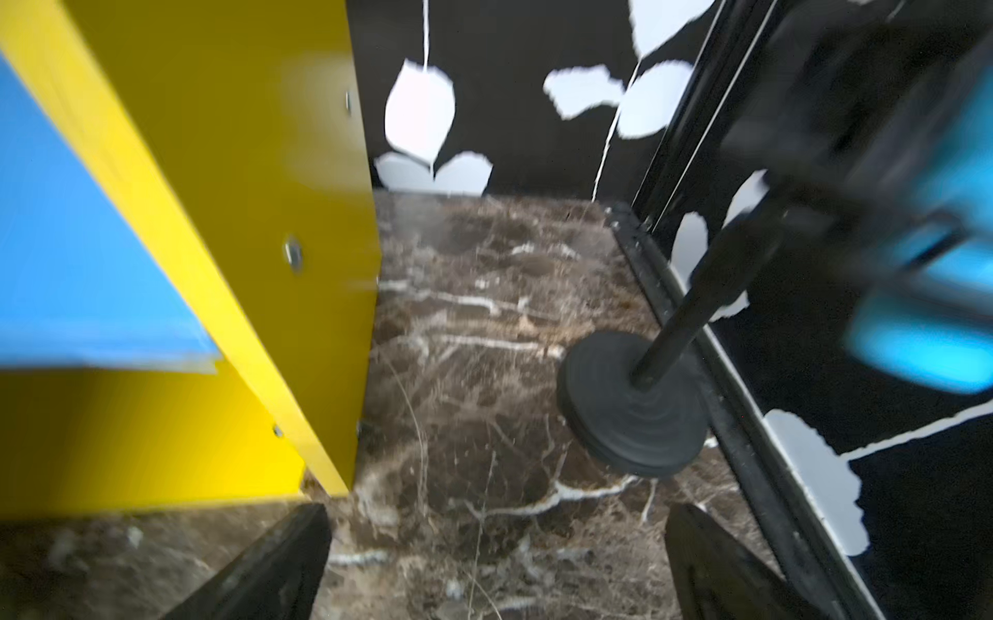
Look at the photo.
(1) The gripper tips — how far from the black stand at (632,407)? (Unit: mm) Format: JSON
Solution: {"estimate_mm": 174}
